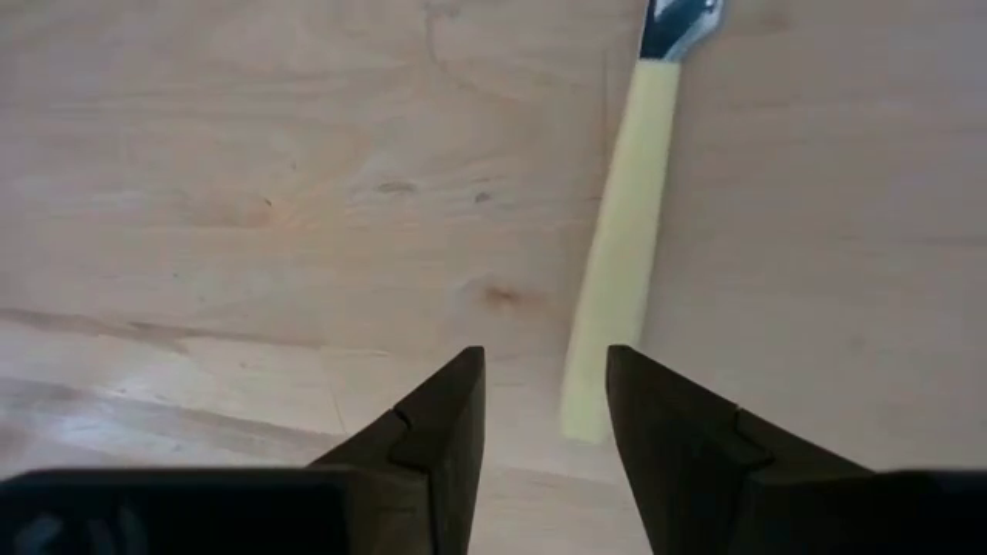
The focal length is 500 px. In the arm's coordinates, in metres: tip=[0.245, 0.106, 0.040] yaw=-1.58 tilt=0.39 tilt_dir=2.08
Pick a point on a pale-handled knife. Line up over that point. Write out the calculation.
Pale-handled knife: pixel (617, 293)
Going straight down, the gripper lands at: (583, 271)
Error right in the image ≈ 0.010 m
Error up in the image ≈ -0.005 m
Image right, in the arm's axes = (cos(yaw), sin(yaw)) = (cos(-1.58), sin(-1.58)) = (-0.009, -1.000)
Image up, in the arm's axes = (-sin(yaw), cos(yaw)) = (1.000, -0.009)
Move = error right · image right + error up · image up = 0.010 · (-0.009, -1.000) + (-0.005) · (1.000, -0.009) = (-0.005, -0.010) m
Goal = tip + move = (0.245, 0.106) + (-0.005, -0.010) = (0.240, 0.096) m
Length of the move = √((-0.005)² + (-0.010)²) = 0.011 m
Lined up before the move (within 0.02 m)? 0.011 < 0.02, so yes
